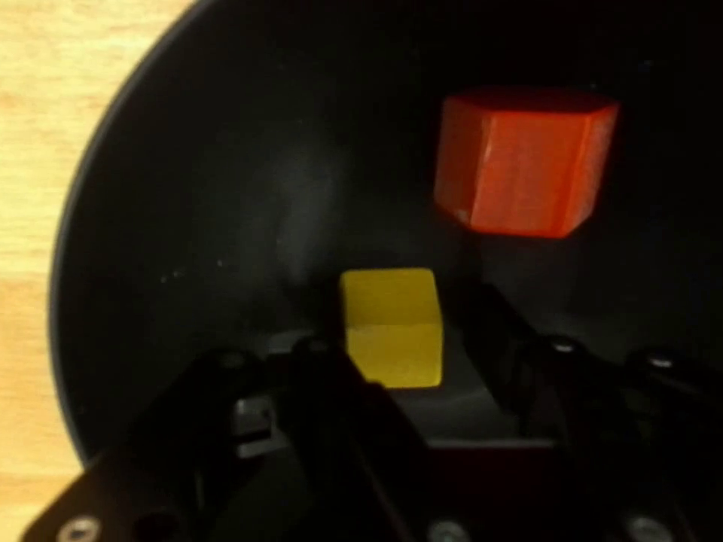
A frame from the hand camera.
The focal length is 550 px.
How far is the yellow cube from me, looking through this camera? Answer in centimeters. Estimated at 14.0 cm.
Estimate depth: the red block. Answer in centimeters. Looks like 12.0 cm.
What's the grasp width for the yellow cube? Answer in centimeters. My estimate is 2.5 cm.
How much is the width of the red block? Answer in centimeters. Somewhere near 3.7 cm.
